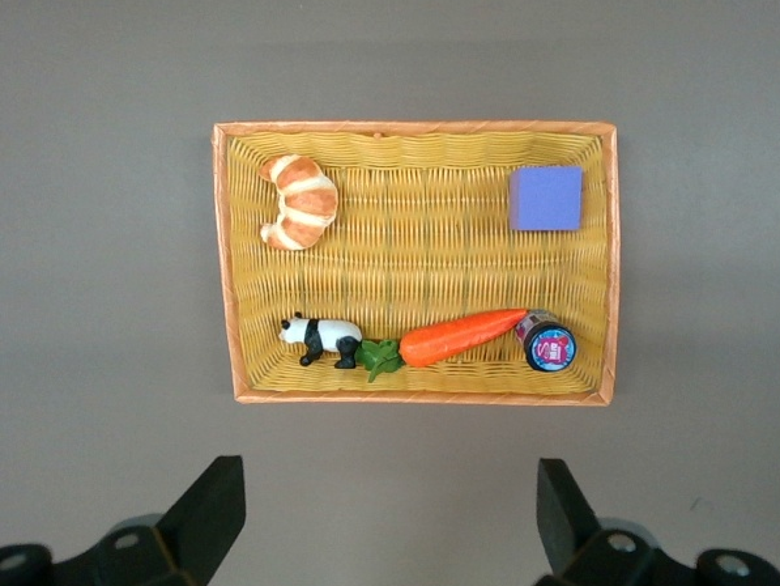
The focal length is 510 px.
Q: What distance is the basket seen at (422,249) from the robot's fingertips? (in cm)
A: 41.4 centimeters.
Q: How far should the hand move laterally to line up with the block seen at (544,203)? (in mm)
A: Right by 128 millimeters.
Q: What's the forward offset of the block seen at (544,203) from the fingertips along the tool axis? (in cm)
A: 34.0 centimeters.
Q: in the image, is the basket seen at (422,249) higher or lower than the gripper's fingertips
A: Higher.
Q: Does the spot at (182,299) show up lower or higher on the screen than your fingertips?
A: Higher.
